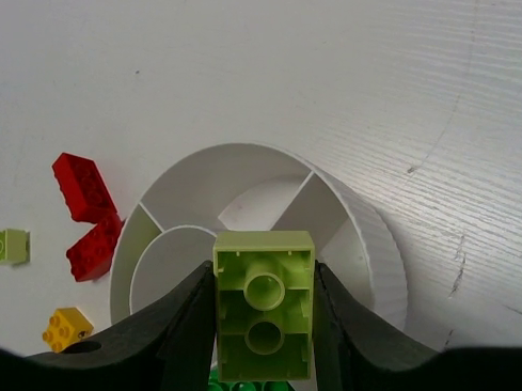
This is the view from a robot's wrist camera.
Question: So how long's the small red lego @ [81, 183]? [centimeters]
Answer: Around 6.9 centimeters.

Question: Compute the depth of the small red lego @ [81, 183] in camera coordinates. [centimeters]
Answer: Around 36.0 centimeters.

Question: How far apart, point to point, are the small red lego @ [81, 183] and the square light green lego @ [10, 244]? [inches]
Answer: Around 4.7 inches.

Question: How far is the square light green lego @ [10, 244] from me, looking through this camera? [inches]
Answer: Around 16.1 inches.

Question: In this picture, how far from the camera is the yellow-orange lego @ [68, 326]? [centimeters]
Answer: Around 35.6 centimeters.

